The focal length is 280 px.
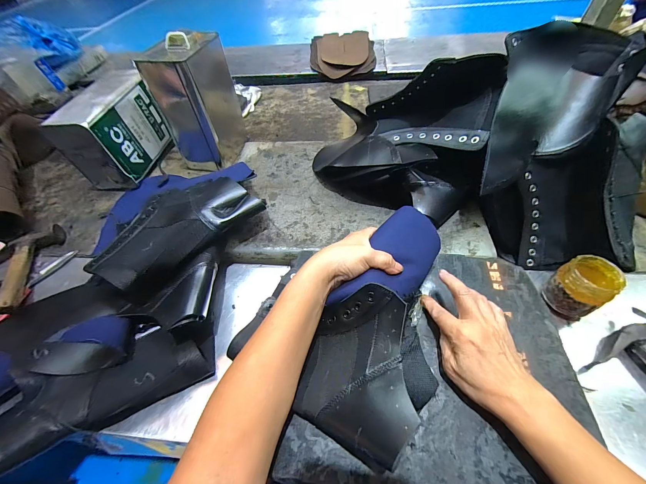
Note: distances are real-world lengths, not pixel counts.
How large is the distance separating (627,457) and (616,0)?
3.525 ft

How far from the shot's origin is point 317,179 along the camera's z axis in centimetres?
53.4

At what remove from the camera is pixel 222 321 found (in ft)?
1.342

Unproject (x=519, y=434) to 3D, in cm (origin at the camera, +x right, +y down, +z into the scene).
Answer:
(17.2, 16.9, 24.4)

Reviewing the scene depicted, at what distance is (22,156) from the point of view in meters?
0.630

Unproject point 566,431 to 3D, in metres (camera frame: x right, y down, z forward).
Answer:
(0.204, 0.159, 0.233)

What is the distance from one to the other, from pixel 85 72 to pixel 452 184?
49.78 inches

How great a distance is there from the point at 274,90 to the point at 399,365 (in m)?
0.889

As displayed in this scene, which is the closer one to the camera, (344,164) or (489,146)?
(489,146)

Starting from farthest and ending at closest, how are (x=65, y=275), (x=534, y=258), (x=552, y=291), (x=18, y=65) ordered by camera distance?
(x=18, y=65), (x=65, y=275), (x=534, y=258), (x=552, y=291)

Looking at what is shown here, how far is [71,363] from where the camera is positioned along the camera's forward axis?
0.350 meters

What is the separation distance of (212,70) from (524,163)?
567 millimetres

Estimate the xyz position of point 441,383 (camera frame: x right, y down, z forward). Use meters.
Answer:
(0.129, 0.154, 0.303)

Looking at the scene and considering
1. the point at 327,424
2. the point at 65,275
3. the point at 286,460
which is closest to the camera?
the point at 327,424

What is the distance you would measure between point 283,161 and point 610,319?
579 mm

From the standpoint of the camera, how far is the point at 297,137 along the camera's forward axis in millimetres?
704

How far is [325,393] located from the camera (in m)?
0.266

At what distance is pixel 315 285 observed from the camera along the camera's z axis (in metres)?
0.289

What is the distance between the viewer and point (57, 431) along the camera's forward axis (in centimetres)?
29.3

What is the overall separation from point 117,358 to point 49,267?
277mm

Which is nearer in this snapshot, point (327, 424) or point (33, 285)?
point (327, 424)

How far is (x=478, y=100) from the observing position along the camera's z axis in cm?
40.8
